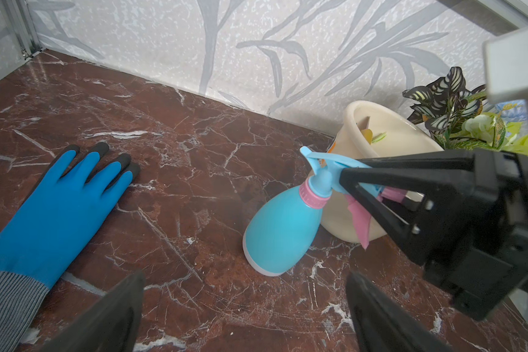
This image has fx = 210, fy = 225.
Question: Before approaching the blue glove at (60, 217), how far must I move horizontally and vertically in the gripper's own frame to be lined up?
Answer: 221 millimetres to the left, then 75 millimetres down

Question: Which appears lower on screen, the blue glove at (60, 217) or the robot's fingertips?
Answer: the robot's fingertips

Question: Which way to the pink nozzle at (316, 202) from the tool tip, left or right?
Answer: right

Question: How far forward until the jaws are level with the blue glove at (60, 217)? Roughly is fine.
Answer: 134 millimetres

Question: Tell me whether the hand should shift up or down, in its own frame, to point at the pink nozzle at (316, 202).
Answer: down

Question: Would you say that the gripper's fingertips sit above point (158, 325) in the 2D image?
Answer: yes

